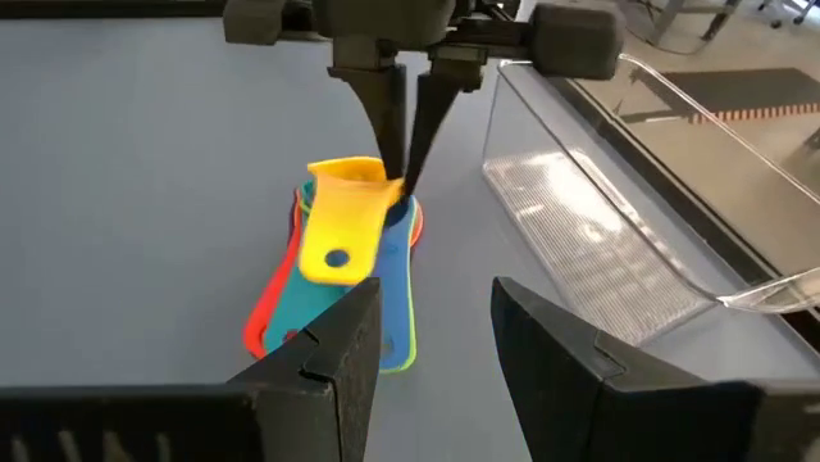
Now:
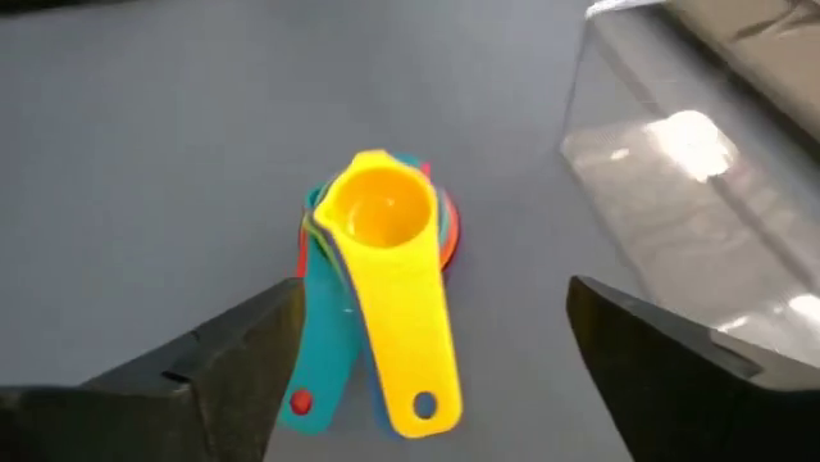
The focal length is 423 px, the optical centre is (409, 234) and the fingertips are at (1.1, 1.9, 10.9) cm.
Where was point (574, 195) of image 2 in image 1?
[493, 203]
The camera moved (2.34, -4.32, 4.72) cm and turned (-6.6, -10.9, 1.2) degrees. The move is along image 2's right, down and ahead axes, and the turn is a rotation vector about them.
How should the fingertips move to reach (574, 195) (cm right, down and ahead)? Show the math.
In image 1: (493, 203)
Lens distortion: small
With the camera's turn undone = (493, 203) rotated by (6.6, 10.9, -1.2) degrees = (582, 147)
Shift in y = 147 - 195 = -48 px
Pixels from centre = 147 - 234 = -87 px
Depth = (focal length × move down - pixels from centre × move ahead) / shift = (423 × (-4.32) - (-87) × 4.72) / (-48) = (-1827.36 - (-410.64)) / (-48) = -1416.72 / (-48) = 29.5 cm
Right of the camera = (x - centre x) × depth / focal length = (574 - 409) × 29.5 / 423 = 11.5 cm
Down from the camera = (y - centre y) × depth / focal length = (195 - 234) × 29.5 / 423 = -2.7 cm
Offset = (right, down, depth) - fingertips = (11.5, -2.7, 29.5) - (1.1, 1.9, 10.9) = (10.4, -4.6, 18.6) cm
Between the fingers? no
